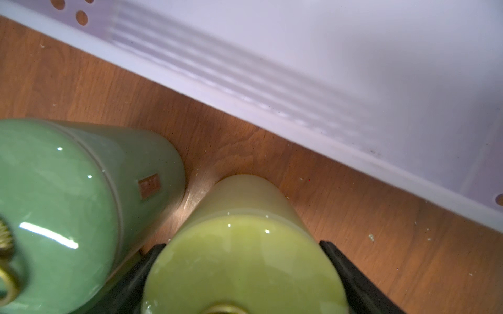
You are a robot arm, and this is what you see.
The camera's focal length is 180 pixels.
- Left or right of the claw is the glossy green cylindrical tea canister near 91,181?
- Left.
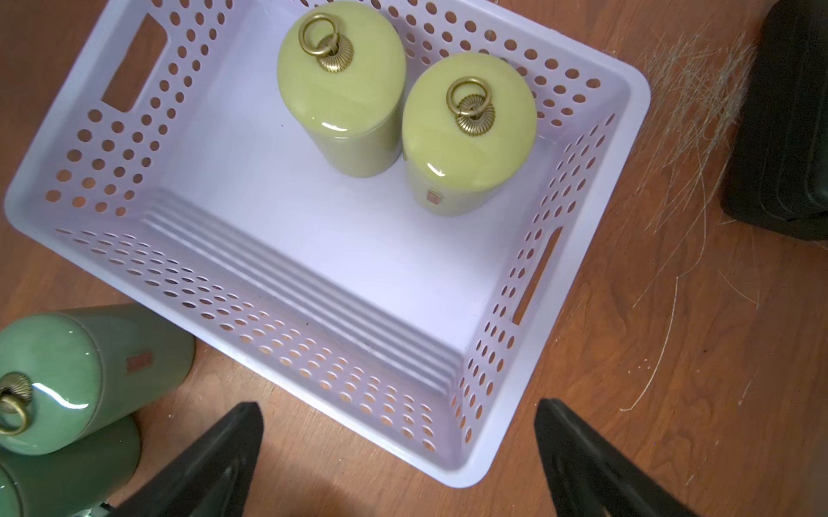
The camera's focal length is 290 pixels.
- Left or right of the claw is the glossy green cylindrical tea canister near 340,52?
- Left.
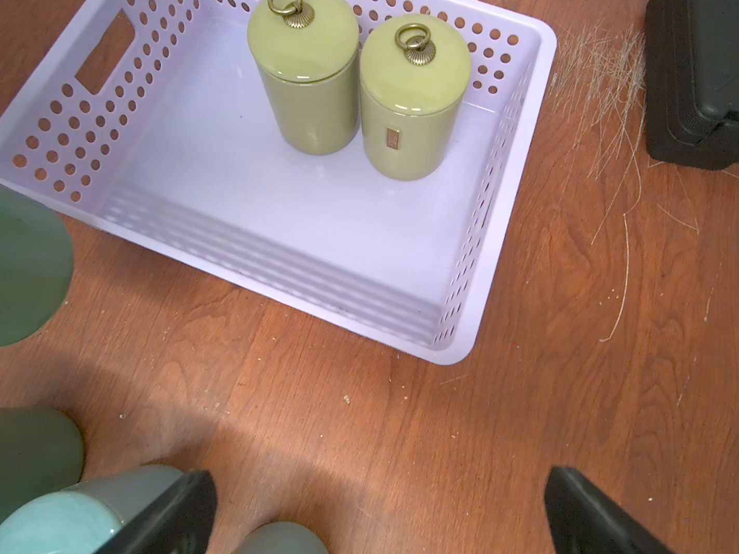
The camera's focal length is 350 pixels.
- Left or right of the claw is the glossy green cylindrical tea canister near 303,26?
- Left.
